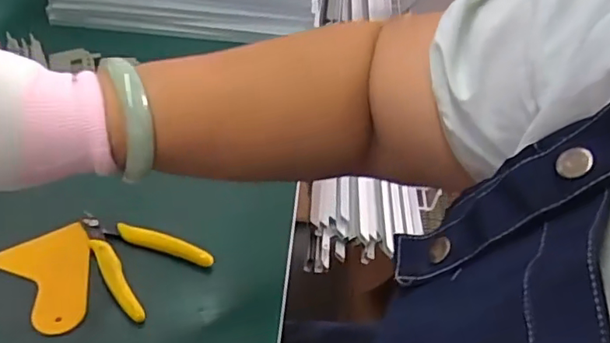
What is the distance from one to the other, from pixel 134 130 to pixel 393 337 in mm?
181

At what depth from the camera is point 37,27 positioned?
74.0 cm

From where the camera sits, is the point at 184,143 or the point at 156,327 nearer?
the point at 184,143

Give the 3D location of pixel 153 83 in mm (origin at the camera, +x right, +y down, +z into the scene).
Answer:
(-89, -52, 335)

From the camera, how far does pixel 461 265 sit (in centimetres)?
26.2

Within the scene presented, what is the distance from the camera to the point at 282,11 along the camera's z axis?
0.701 m

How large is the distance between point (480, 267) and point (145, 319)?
0.275 m

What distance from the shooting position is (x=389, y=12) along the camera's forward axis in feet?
4.119

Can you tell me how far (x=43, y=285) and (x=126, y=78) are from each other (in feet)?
0.684

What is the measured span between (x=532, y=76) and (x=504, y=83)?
15 mm

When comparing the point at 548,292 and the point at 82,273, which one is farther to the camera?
the point at 82,273

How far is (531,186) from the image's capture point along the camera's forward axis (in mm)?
239

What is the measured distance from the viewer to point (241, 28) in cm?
71.4

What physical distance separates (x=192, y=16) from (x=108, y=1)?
0.102m

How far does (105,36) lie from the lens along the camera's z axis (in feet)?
2.418

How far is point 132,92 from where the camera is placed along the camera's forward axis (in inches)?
12.69

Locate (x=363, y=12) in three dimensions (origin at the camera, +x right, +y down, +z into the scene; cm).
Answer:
(13.4, -36.3, 129.0)

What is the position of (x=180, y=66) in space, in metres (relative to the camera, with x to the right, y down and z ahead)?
(-0.075, -0.063, 0.342)

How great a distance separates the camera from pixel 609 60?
222 millimetres

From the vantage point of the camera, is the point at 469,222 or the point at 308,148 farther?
the point at 308,148

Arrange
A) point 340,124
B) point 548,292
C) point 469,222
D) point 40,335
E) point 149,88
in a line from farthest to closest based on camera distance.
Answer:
point 40,335
point 340,124
point 149,88
point 469,222
point 548,292

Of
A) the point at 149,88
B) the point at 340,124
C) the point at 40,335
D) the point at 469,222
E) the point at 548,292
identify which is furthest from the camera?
the point at 40,335

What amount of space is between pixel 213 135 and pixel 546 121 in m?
0.195
